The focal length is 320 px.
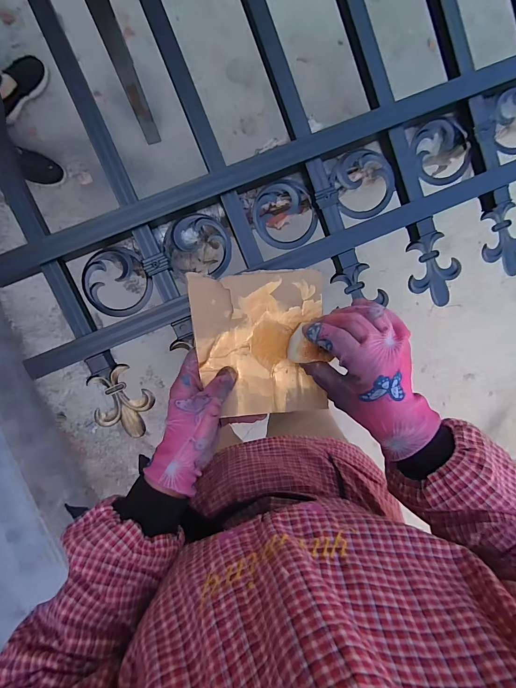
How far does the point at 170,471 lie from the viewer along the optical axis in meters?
0.295

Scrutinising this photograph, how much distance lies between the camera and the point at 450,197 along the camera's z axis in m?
0.495

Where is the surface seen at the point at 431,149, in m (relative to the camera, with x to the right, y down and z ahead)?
(0.281, -0.315, 0.524)

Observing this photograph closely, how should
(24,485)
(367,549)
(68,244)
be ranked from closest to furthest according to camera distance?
(367,549), (68,244), (24,485)

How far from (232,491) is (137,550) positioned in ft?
0.439

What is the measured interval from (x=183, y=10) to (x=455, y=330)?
1.521 m

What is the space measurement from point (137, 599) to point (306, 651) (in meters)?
0.181

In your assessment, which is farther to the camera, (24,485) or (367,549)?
(24,485)

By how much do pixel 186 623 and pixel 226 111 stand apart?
4.391 ft

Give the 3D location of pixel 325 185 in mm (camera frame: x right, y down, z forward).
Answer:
(99, -234, 479)

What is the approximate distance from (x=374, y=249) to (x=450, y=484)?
107.8 cm

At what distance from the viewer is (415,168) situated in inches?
19.53

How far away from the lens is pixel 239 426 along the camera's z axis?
1237 mm

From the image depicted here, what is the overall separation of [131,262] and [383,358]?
0.379 m

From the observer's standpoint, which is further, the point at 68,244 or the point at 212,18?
the point at 212,18

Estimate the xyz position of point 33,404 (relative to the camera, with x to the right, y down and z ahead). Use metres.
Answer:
(-0.747, 0.203, 1.077)

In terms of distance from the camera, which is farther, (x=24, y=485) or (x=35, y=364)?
(x=24, y=485)

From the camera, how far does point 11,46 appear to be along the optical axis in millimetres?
1009

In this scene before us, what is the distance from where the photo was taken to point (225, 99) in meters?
1.106

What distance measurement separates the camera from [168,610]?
0.763 ft

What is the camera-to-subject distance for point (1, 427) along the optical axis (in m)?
0.923

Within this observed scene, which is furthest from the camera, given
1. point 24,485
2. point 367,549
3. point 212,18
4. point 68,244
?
point 212,18

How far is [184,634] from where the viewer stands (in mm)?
215
